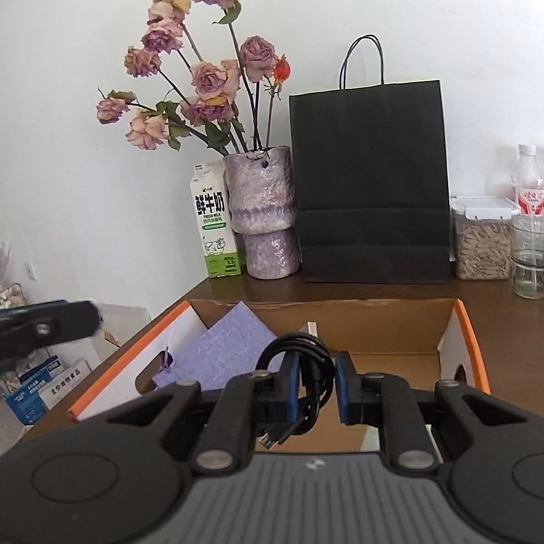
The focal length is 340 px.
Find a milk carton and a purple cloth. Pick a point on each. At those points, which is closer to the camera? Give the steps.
Milk carton: pixel (215, 221), depth ≈ 65.7 cm
Purple cloth: pixel (220, 349), depth ≈ 37.1 cm
Comparison: 37.1 < 65.7
Closer: purple cloth
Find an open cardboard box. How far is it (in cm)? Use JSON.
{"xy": [326, 325], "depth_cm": 39.2}
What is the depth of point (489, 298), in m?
0.483
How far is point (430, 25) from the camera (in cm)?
47.7
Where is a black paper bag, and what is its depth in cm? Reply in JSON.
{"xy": [369, 180], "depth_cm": 53.1}
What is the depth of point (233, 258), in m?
0.686
